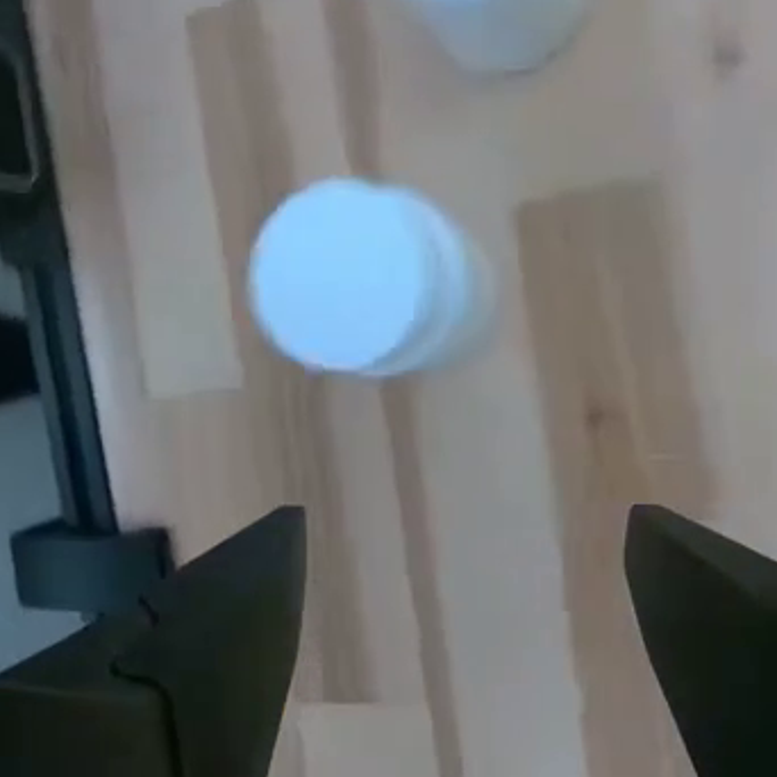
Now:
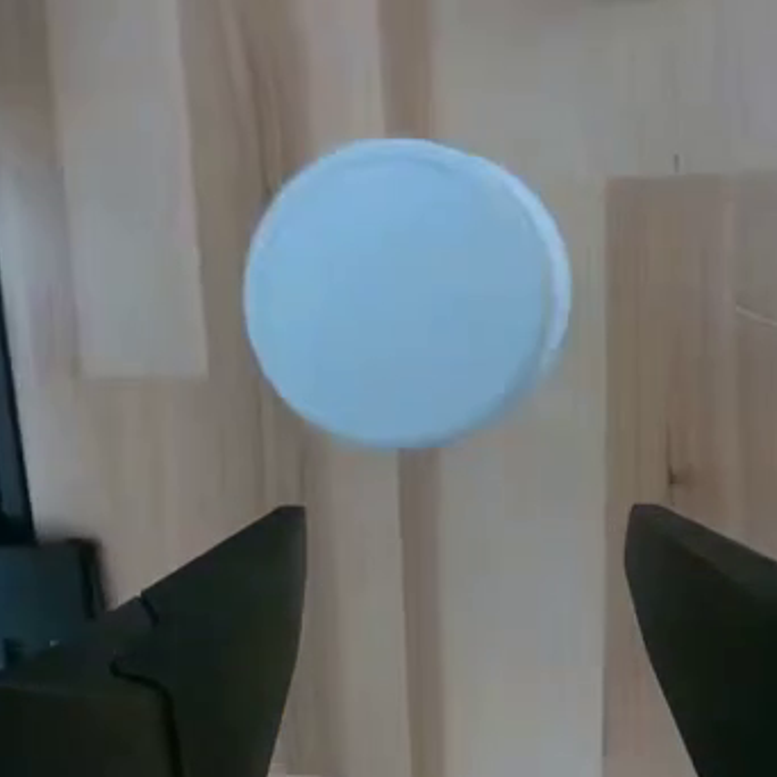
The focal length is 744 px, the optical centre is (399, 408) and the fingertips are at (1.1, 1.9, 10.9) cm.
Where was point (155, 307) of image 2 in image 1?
[200, 339]
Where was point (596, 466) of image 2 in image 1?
[533, 419]
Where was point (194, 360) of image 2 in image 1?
[232, 378]
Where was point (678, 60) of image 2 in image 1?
[550, 112]
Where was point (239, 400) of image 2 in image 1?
[267, 404]
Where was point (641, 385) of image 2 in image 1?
[558, 352]
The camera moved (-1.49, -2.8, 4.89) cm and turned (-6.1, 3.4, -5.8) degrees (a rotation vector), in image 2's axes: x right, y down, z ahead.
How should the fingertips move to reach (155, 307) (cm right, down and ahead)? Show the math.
Same point in image 1: (200, 339)
Lens distortion: small
Without the rotation = (200, 339) rotated by (6.1, -3.4, 5.8) degrees = (160, 233)
Shift in y = 233 - 307 = -74 px
Pixels from centre = 233 - 408 = -175 px
Depth = (focal length * move down - pixels from centre * move ahead) / shift = (744 * (-2.8) - (-175) * 4.89) / (-74) = (-2083.2 - (-855.75)) / (-74) = -1227.45 / (-74) = 16.6 cm
Right of the camera = (x - centre x) * depth / focal length = (155 - 399) * 16.6 / 744 = -5.4 cm
Down from the camera = (y - centre y) * depth / focal length = (307 - 408) * 16.6 / 744 = -2.3 cm
Offset = (right, down, depth) - fingertips = (-5.4, -2.3, 16.6) - (1.1, 1.9, 10.9) = (-6.5, -4.2, 5.7) cm
Would closing now pinch that exact spot? no
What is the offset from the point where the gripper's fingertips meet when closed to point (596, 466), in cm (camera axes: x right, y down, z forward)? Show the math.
Same point in image 1: (533, 419)
Lens distortion: small
Without the rotation = (533, 419) rotated by (6.1, -3.4, 5.8) degrees = (490, 351)
Shift in y = 351 - 466 = -115 px
Pixels from centre = 351 - 408 = -57 px
Depth = (focal length * move down - pixels from centre * move ahead) / shift = (744 * (-2.8) - (-57) * 4.89) / (-115) = (-2083.2 - (-278.73)) / (-115) = -1804.47 / (-115) = 15.7 cm
Right of the camera = (x - centre x) * depth / focal length = (596 - 399) * 15.7 / 744 = 4.2 cm
Down from the camera = (y - centre y) * depth / focal length = (466 - 408) * 15.7 / 744 = 1.2 cm
Offset = (right, down, depth) - fingertips = (4.2, 1.2, 15.7) - (1.1, 1.9, 10.9) = (3.1, -0.7, 4.8) cm
Would closing now pinch that exact spot? no
